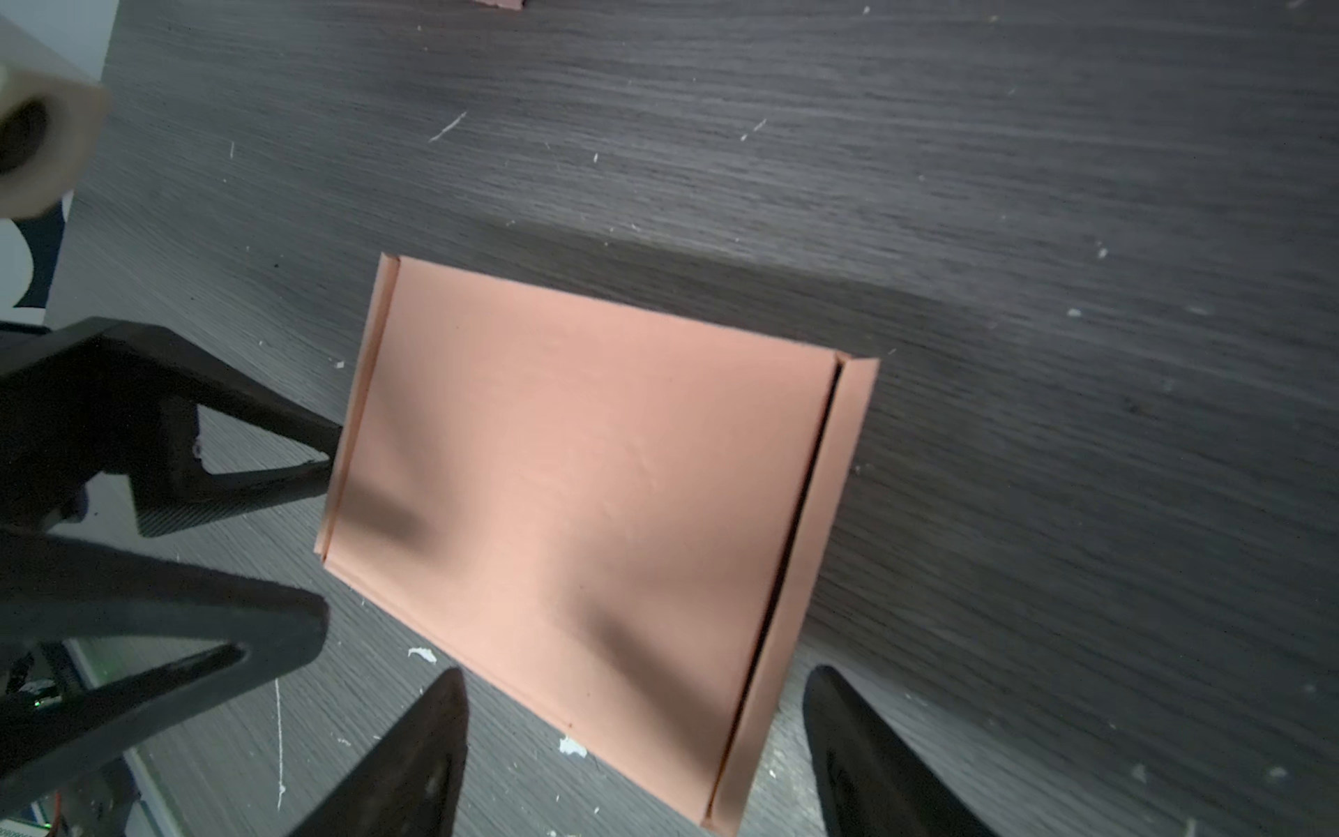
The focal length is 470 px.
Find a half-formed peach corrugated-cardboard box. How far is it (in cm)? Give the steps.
Pixel: (593, 463)
Edges: (529, 708), (631, 307)
Size in the image = √((631 − 529)² + (708 − 307)²) = 414 px
Actual size ≈ 10.0 cm
Depth = focal length × actual size / size in the image = 470 × 10.0 / 414 = 11.4 cm
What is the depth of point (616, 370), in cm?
11.8
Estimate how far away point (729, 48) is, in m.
0.156
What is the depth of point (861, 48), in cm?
13.8
